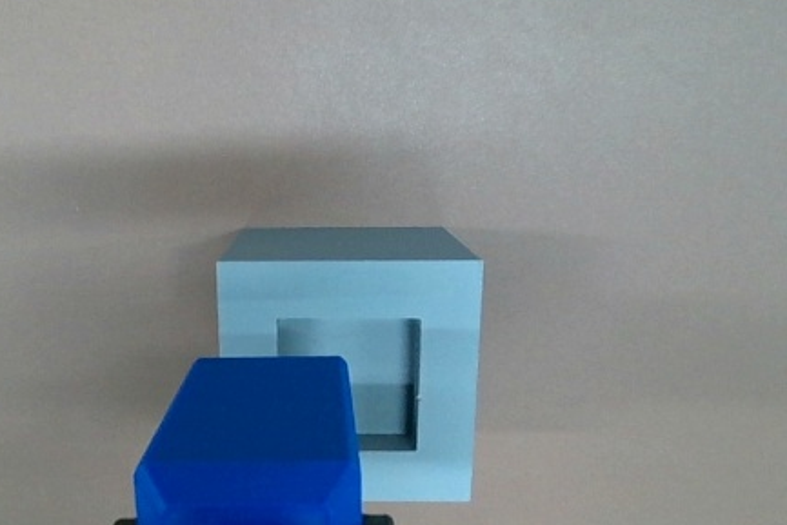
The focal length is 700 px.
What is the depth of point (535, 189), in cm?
30.6
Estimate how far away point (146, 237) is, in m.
0.315
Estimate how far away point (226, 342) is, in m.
0.243
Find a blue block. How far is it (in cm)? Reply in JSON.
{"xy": [248, 487], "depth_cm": 13.9}
